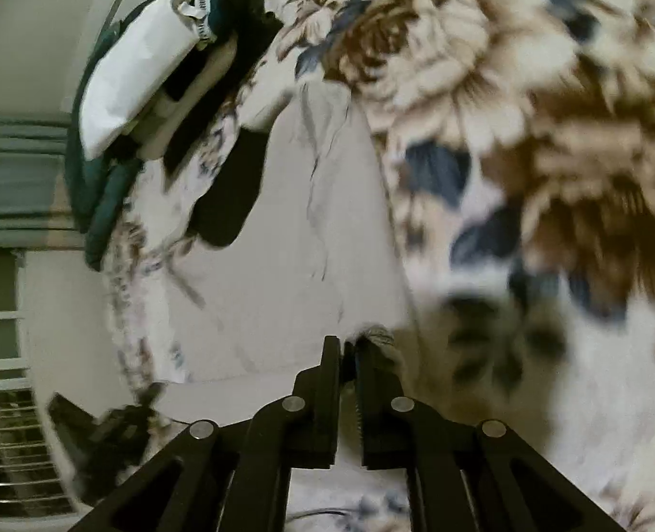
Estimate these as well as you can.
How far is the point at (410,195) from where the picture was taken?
about 184mm

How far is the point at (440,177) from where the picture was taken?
about 170mm

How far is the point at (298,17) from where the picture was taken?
about 260mm

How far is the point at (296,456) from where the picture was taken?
about 64mm

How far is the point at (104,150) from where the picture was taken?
about 337mm

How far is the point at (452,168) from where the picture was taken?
about 164mm

